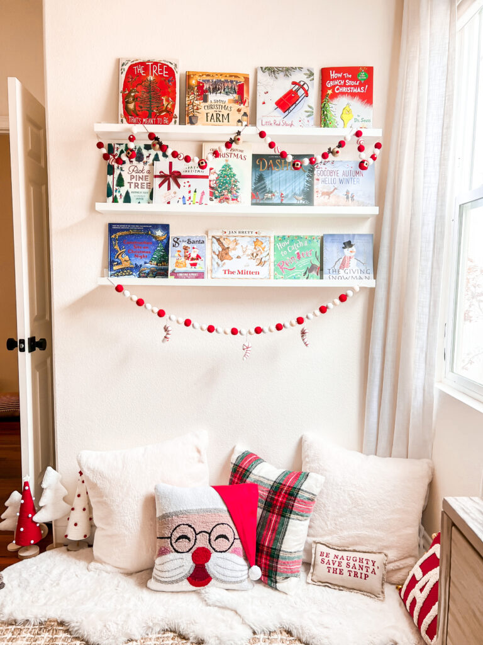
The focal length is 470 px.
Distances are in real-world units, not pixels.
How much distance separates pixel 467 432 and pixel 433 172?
93 cm

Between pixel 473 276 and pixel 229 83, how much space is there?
3.85 ft

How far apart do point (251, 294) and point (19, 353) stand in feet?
3.22

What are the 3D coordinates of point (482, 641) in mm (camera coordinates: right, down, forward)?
(431, 571, 843)

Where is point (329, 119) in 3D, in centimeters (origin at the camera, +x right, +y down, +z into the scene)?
(35, -80, 187)

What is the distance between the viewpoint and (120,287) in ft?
5.98

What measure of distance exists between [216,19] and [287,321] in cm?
122

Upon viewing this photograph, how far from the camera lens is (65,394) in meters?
1.97

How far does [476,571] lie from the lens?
873mm

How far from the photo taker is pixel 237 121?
6.09 feet

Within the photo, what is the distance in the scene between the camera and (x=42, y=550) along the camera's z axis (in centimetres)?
203

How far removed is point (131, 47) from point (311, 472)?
1.81 metres

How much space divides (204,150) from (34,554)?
180 cm

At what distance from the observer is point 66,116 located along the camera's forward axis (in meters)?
1.86

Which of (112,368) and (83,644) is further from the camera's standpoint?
(112,368)

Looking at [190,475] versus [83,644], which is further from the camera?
[190,475]

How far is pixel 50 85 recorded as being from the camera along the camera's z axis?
185cm

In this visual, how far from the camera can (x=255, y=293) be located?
196 cm

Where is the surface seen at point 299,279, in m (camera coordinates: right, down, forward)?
(0.23, -0.17, 1.87)

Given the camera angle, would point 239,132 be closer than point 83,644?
No

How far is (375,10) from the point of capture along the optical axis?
73.2 inches
